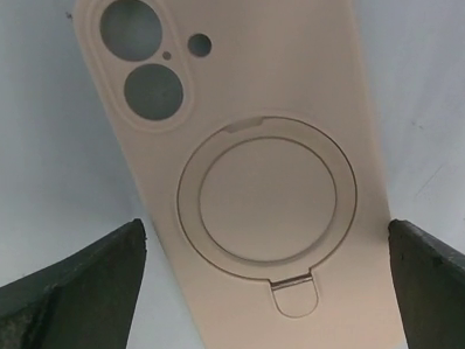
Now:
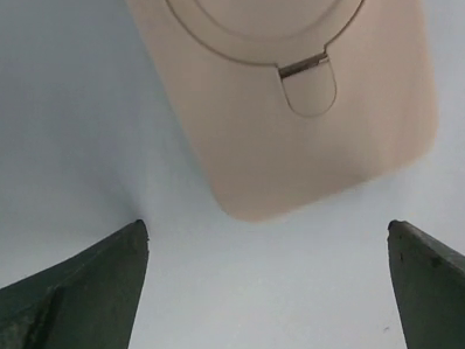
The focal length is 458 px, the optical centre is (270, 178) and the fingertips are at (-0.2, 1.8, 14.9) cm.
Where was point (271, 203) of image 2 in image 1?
out of view
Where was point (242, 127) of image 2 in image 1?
[237, 321]
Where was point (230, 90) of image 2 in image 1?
[230, 294]
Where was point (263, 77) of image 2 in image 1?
[257, 288]
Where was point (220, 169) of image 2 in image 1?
[217, 347]
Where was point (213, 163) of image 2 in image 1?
[211, 343]
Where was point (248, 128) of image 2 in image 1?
[242, 322]
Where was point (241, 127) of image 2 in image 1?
[236, 320]
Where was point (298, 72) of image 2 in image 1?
[286, 286]
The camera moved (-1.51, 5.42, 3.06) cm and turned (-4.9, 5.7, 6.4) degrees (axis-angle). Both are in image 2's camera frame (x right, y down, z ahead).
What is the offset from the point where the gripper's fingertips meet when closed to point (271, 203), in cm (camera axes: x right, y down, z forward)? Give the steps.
Match in image 1: out of view, so can't triangulate
Depth ≈ 14.9 cm
Right of the camera = (x − centre x) × depth ÷ focal length = (271 − 270) × 14.9 ÷ 458 = 0.0 cm
Down from the camera = (y − centre y) × depth ÷ focal length = (203 − 178) × 14.9 ÷ 458 = 0.8 cm
From the fingertips = (right, down, depth) − fingertips = (0.0, 0.8, 14.9) − (-0.2, 1.8, 14.9) = (0.2, -1.0, 0.0) cm
If I closed now, would that point be between the fingertips? maybe
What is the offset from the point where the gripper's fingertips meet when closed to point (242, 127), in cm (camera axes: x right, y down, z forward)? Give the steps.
Match in image 1: (237, 321)
Lens distortion: small
Corrected for the turn = (237, 321) rotated by (4.9, -5.7, -6.4) degrees = (206, 286)
Shift in y = 286 − 127 = 159 px
Pixels from centre = 286 − 178 = 108 px
Depth = (focal length × move down − pixels from centre × move ahead) ÷ shift = (458 × 5.42 − 108 × 3.06) ÷ 159 = (2482.36 − 330.48) ÷ 159 = 2151.88 ÷ 159 = 13.5 cm
Right of the camera = (x − centre x) × depth ÷ focal length = (242 − 270) × 13.5 ÷ 458 = -0.8 cm
Down from the camera = (y − centre y) × depth ÷ focal length = (127 − 178) × 13.5 ÷ 458 = -1.5 cm
From the fingertips = (right, down, depth) − fingertips = (-0.8, -1.5, 13.5) − (-0.2, 1.8, 14.9) = (-0.6, -3.3, -1.4) cm
If I closed now, would that point be between the fingertips? no
